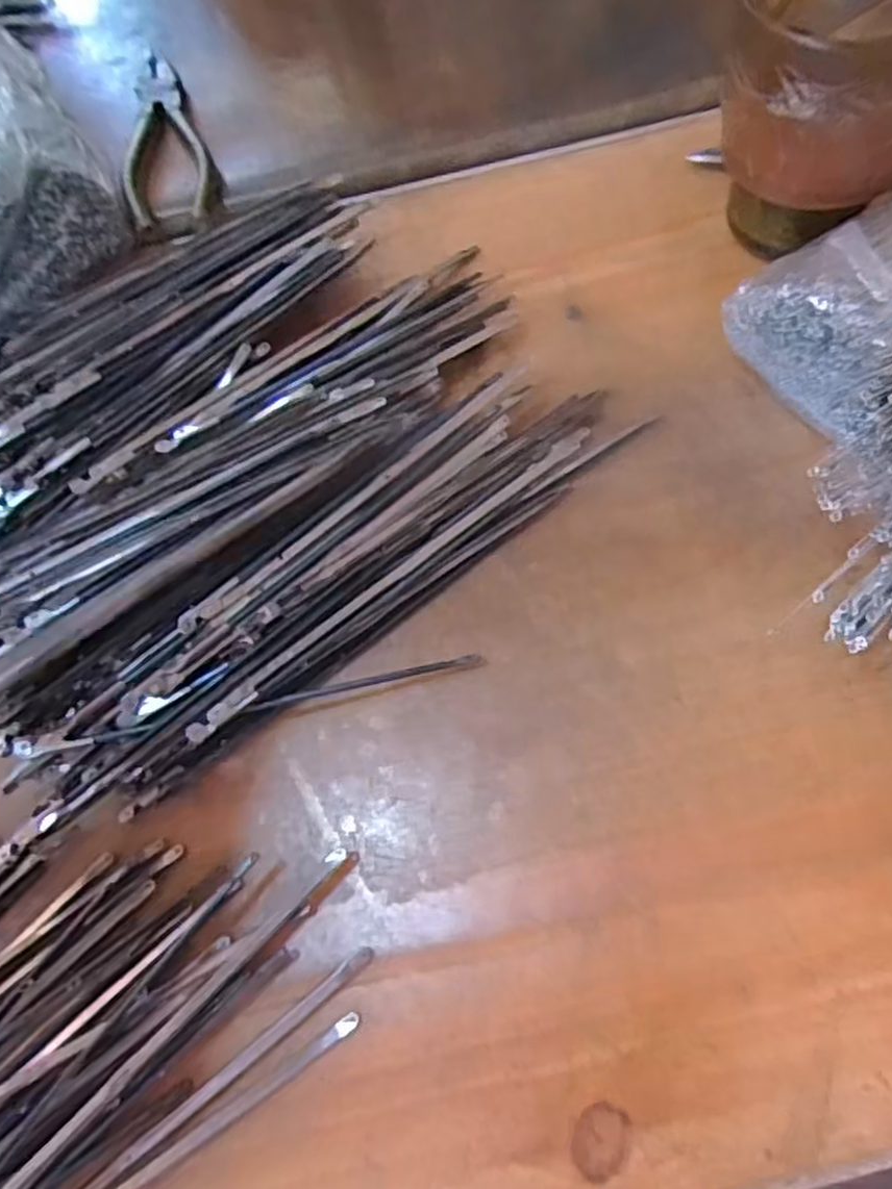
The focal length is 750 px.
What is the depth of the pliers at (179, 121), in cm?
42.9
